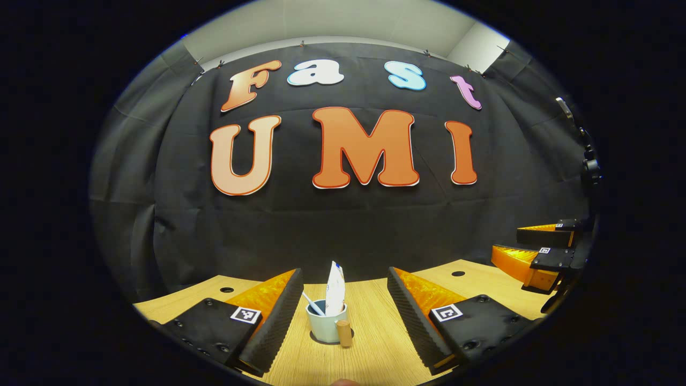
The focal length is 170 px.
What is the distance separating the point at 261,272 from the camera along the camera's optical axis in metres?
0.56

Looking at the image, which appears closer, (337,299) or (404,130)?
(337,299)

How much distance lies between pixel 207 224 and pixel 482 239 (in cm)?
129.6

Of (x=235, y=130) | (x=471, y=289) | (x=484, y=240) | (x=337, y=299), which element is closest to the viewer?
(x=337, y=299)

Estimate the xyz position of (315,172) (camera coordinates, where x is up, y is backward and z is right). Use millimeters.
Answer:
(90, -560, -92)

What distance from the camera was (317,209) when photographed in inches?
22.28

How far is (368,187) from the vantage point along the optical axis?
58.1 centimetres

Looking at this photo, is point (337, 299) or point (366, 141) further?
point (366, 141)

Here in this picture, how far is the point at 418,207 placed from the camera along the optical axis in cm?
60.5

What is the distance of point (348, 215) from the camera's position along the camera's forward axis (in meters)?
0.58

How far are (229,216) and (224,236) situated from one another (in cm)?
9.4

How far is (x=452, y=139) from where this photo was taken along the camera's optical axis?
61.1 centimetres

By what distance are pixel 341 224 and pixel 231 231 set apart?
418mm

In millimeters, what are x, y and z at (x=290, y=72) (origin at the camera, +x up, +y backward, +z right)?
(621, -535, -232)

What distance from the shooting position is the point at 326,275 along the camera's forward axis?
1.907ft

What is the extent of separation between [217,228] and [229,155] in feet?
1.05

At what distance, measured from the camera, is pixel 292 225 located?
56.0 centimetres
